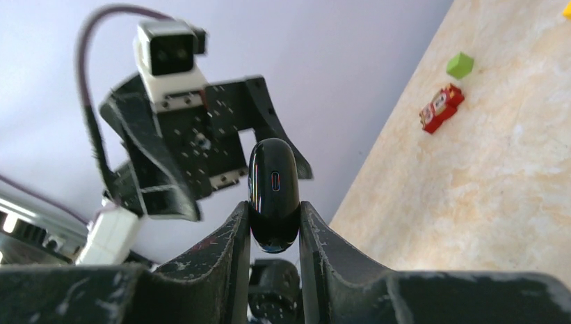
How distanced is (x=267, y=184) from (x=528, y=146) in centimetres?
29.7

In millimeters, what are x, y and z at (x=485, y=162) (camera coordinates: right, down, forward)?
(226, 0, 337)

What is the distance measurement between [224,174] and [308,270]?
0.202 m

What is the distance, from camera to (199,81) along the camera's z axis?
28.4 cm

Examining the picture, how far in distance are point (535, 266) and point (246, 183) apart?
589 mm

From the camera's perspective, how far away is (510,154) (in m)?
0.309

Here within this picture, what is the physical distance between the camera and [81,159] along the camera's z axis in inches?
28.72

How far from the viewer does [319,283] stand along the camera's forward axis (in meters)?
0.075

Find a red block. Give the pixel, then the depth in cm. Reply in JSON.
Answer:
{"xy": [441, 108], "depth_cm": 44.3}

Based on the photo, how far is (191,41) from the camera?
264 mm

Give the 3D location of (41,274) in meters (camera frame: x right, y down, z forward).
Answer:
(-0.027, 0.013, 0.033)

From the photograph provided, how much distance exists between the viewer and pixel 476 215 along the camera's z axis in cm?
31.3

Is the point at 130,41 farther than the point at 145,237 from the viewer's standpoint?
No

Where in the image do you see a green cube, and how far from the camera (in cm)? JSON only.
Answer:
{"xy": [460, 64], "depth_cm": 44.6}

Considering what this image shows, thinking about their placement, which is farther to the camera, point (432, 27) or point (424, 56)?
point (432, 27)

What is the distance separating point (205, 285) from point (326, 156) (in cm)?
70.1

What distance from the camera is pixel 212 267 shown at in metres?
0.071

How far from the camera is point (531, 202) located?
0.263 metres

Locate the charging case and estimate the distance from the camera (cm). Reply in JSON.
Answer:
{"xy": [273, 188], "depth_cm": 12.9}
